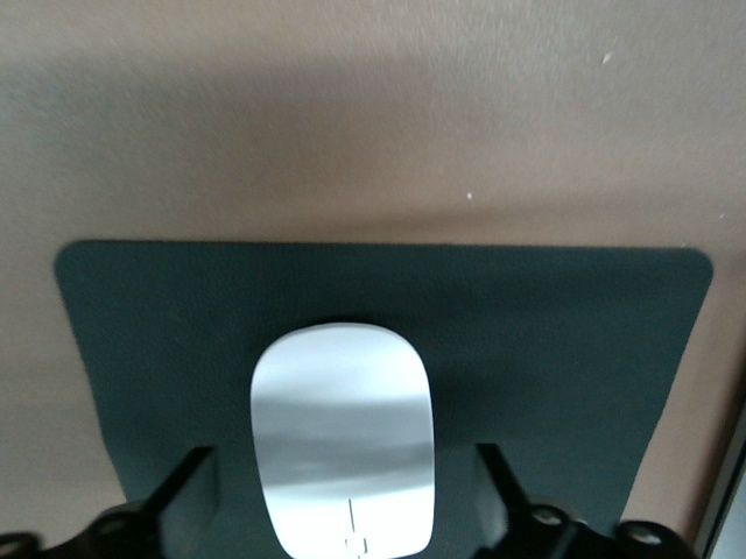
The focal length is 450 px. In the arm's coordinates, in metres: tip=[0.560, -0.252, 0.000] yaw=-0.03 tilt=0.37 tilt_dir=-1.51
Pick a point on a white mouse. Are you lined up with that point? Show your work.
White mouse: pixel (342, 438)
Spot straight below the gripper: (348, 455)
Gap right in the picture ≈ -0.002 m
Gap up in the picture ≈ 0.019 m
Picture right, in the arm's axes = (cos(yaw), sin(yaw)) = (cos(-0.03), sin(-0.03)) = (1.000, -0.030)
Picture up, in the arm's axes = (-sin(yaw), cos(yaw)) = (0.030, 1.000)
Move = gap right × picture right + gap up × picture up = -0.002 × (1.000, -0.030) + 0.019 × (0.030, 1.000) = (-0.001, 0.019) m
Goal = tip + move = (0.560, -0.252) + (-0.001, 0.019) = (0.559, -0.233) m
Length of the move = √((-0.001)² + 0.019²) = 0.019 m
Lined up (within 0.02 m)? 0.019 < 0.02, so yes
